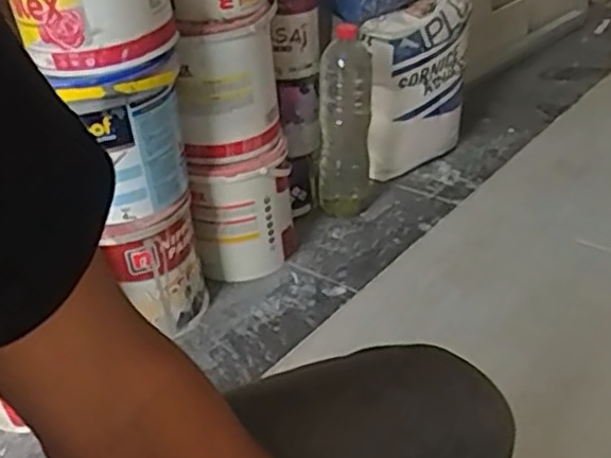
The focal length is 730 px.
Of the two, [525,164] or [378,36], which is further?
[525,164]

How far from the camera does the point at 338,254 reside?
113.8 cm

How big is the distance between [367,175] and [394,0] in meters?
0.300

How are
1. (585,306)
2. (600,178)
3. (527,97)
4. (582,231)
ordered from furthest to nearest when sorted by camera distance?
1. (527,97)
2. (600,178)
3. (582,231)
4. (585,306)

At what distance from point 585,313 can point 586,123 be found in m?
0.705

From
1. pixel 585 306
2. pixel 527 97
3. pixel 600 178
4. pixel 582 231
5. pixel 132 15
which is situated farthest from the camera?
pixel 527 97

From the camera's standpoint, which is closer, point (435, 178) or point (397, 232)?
point (397, 232)

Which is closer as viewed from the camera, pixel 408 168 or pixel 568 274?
pixel 568 274

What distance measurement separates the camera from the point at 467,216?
1.240 m

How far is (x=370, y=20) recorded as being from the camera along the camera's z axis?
121.5cm

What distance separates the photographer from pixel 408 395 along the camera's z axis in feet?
1.512

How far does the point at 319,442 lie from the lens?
0.446 metres

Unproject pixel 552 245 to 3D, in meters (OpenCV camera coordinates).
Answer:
(0.398, 0.027, 1.170)

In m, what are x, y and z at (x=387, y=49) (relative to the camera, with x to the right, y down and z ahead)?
(0.141, -0.305, 1.247)

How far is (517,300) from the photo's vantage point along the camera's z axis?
1055mm

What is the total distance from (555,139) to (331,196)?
571mm

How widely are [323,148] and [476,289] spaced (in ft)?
1.092

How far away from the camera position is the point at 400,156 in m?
1.332

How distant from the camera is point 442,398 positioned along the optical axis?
46.0 cm

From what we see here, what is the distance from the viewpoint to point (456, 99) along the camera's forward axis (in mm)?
1380

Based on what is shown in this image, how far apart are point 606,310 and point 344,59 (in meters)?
0.530

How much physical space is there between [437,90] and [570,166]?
0.300 m

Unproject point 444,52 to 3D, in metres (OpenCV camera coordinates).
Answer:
(0.248, -0.312, 1.295)
